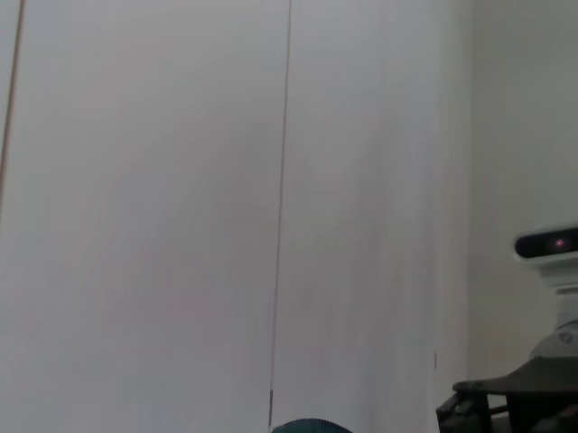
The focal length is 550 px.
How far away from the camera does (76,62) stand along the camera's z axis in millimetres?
452

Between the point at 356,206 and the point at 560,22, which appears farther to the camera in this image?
the point at 560,22

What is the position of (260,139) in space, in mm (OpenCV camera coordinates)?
(-28, -99, 681)

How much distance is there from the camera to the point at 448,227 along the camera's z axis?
1477 mm

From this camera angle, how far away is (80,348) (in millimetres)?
450

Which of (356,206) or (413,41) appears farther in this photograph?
(413,41)

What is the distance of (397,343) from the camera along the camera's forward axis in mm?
1105

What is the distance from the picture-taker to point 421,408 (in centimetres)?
124.0

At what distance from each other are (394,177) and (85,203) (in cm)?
75.3

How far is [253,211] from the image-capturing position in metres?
0.664

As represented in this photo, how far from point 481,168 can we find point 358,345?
3.312ft

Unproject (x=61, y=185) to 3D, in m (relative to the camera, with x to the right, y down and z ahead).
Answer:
(-0.174, -0.027, 0.437)

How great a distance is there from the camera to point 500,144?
171.5cm

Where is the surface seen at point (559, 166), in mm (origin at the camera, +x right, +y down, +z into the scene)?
(816, -156, 1640)

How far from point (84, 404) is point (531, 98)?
1.624 metres

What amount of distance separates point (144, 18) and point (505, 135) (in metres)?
1.446

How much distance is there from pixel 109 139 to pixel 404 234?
79.0 cm

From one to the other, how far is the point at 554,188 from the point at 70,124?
153.9cm

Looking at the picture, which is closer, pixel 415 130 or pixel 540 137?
pixel 415 130

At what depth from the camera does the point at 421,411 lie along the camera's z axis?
1.240 meters

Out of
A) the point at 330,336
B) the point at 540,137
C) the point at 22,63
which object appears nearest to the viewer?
the point at 22,63

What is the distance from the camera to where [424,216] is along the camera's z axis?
1280 mm

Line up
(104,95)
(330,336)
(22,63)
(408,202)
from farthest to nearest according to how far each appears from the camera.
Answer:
1. (408,202)
2. (330,336)
3. (104,95)
4. (22,63)
